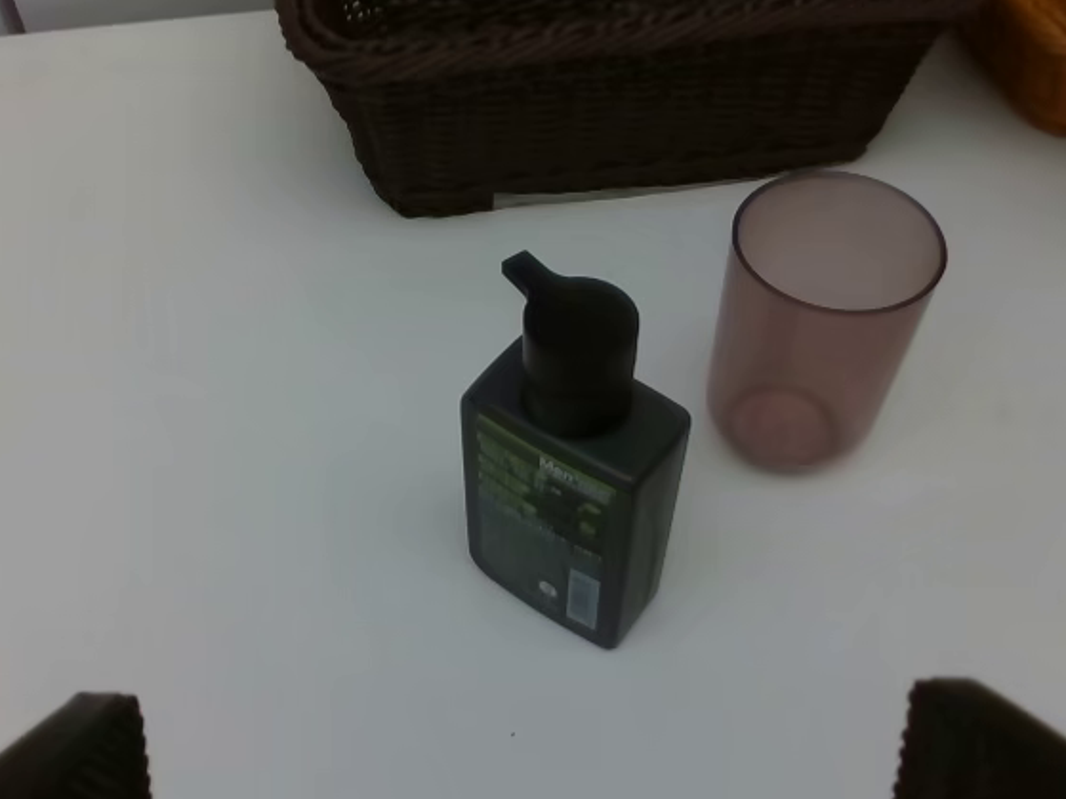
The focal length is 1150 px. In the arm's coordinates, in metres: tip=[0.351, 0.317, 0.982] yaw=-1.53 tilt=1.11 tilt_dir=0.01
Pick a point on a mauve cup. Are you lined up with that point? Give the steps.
Mauve cup: at (820, 319)
Where the gripper would land, going straight down: below the image
Offset right in the image ≈ 0.110 m
Offset up in the image ≈ 0.206 m
Image right, in the arm's axes = (cos(yaw), sin(yaw)) = (cos(-1.53), sin(-1.53)) = (0.041, -0.999)
Image up, in the arm's axes = (-sin(yaw), cos(yaw)) = (0.999, 0.041)
Move = offset right · image right + offset up · image up = 0.110 · (0.041, -0.999) + 0.206 · (0.999, 0.041) = (0.210, -0.101) m
New position = tip + move = (0.351, 0.317) + (0.210, -0.101) = (0.561, 0.216) m
Distance to move = √(0.210² + (-0.101)²) = 0.233 m
Lined up (within 0.02 m)? 0.233 ≥ 0.02, so no
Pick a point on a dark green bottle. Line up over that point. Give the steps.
Dark green bottle: at (574, 475)
Where the gripper would land, going straight down: below the image
Offset right in the image ≈ 0.031 m
Offset up in the image ≈ 0.148 m
Image right, in the arm's axes = (cos(yaw), sin(yaw)) = (cos(-1.53), sin(-1.53)) = (0.041, -0.999)
Image up, in the arm's axes = (-sin(yaw), cos(yaw)) = (0.999, 0.041)
Move = offset right · image right + offset up · image up = 0.031 · (0.041, -0.999) + 0.148 · (0.999, 0.041) = (0.149, -0.025) m
New position = tip + move = (0.351, 0.317) + (0.149, -0.025) = (0.500, 0.292) m
Distance to move = √(0.149² + (-0.025)²) = 0.151 m
Lined up already (within 0.02 m)? 0.151 ≥ 0.02, so no
